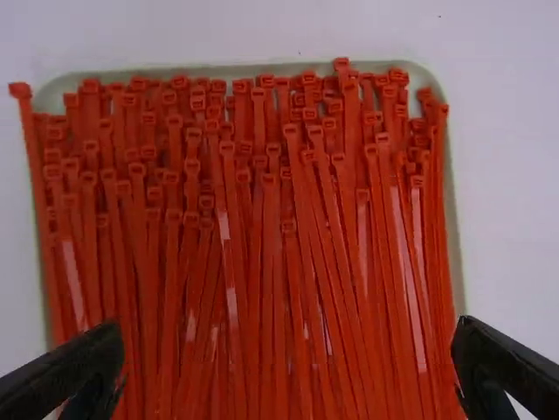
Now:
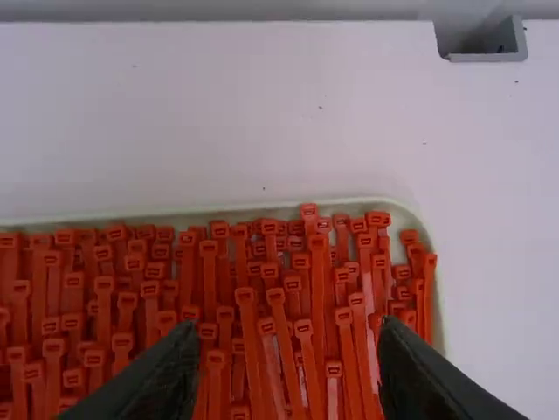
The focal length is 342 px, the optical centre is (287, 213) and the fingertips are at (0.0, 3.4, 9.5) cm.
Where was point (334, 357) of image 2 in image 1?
[364, 184]
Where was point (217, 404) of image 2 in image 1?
[270, 215]
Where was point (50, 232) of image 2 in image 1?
[123, 81]
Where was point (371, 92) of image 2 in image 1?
out of view
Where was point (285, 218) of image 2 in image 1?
[320, 74]
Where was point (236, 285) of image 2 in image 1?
[280, 128]
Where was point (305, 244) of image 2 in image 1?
[338, 92]
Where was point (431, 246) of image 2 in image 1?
[444, 98]
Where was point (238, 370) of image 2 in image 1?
[285, 191]
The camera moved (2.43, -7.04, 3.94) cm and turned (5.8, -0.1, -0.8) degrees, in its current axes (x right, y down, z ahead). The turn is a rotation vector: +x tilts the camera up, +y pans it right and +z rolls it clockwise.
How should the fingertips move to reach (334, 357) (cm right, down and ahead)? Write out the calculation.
Same point in image 1: (364, 184)
Lens distortion: small
Without the rotation = (364, 184) rotated by (-5.8, 0.1, 0.8) degrees = (365, 220)
Parallax in y = 220 - 357 = -137 px
Pixels from centre = 220 - 213 = 7 px
Depth = (focal length * move down - pixels from centre * move ahead) / parallax = (342 * (-7.04) - 7 * 3.94) / (-137) = (-2407.68 - 27.58) / (-137) = -2435.26 / (-137) = 17.8 cm
Right of the camera = (x - centre x) * depth / focal length = (334 - 287) * 17.8 / 342 = 2.4 cm
Down from the camera = (y - centre y) * depth / focal length = (357 - 213) * 17.8 / 342 = 7.5 cm
From the fingertips = (right, down, depth) - fingertips = (2.4, 7.5, 17.8) - (0.0, 3.4, 9.5) = (2.4, 4.1, 8.3) cm
Would closing now pinch that exact spot? no
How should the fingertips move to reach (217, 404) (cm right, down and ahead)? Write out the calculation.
Same point in image 1: (270, 215)
Lens distortion: small
Without the rotation = (270, 215) rotated by (-5.8, 0.1, 0.8) degrees = (270, 250)
Parallax in y = 250 - 404 = -154 px
Pixels from centre = 250 - 213 = 37 px
Depth = (focal length * move down - pixels from centre * move ahead) / parallax = (342 * (-7.04) - 37 * 3.94) / (-154) = (-2407.68 - 145.78) / (-154) = -2553.46 / (-154) = 16.6 cm
Right of the camera = (x - centre x) * depth / focal length = (217 - 287) * 16.6 / 342 = -3.4 cm
Down from the camera = (y - centre y) * depth / focal length = (404 - 213) * 16.6 / 342 = 9.3 cm
From the fingertips = (right, down, depth) - fingertips = (-3.4, 9.3, 16.6) - (0.0, 3.4, 9.5) = (-3.4, 5.9, 7.1) cm
Would closing now pinch that exact spot? no
